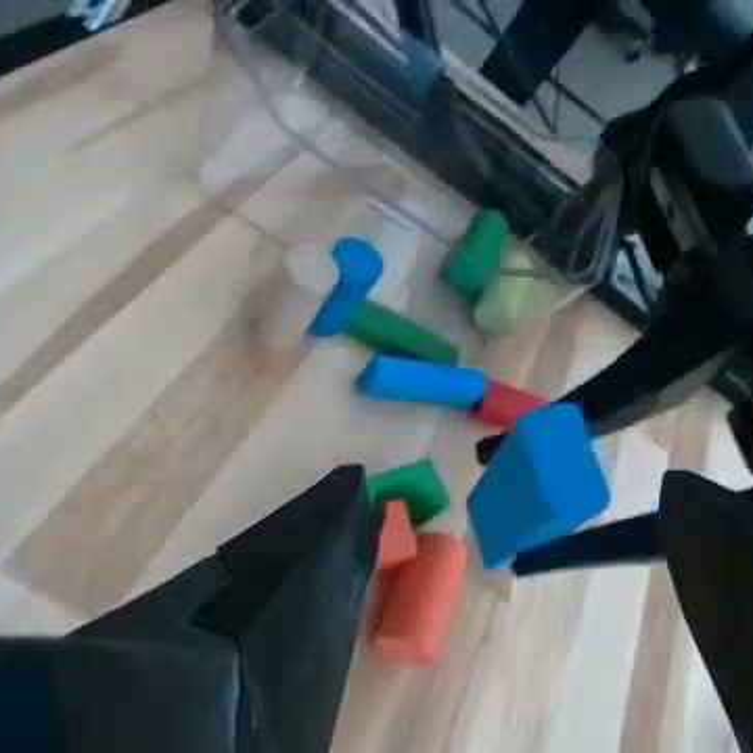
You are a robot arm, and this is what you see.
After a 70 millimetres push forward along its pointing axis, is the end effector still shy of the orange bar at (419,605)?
yes
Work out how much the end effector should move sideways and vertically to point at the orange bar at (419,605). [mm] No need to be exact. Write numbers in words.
thirty millimetres left, one hundred fifty-nine millimetres down
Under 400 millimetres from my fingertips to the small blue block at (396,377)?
yes
